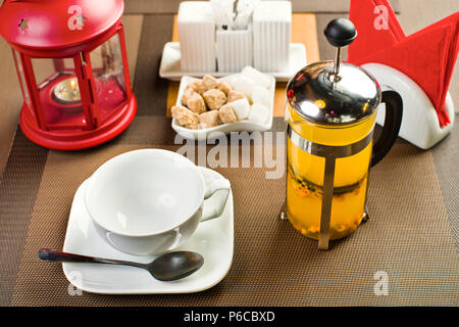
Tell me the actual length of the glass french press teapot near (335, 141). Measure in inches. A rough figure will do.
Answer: 8 in
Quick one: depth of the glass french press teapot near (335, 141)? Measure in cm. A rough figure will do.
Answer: 78 cm
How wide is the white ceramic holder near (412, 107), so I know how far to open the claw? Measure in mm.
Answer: 101 mm
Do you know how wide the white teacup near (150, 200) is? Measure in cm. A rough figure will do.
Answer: 9 cm
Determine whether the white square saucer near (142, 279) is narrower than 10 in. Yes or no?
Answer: yes
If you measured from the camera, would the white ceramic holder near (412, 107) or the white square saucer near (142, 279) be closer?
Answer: the white square saucer
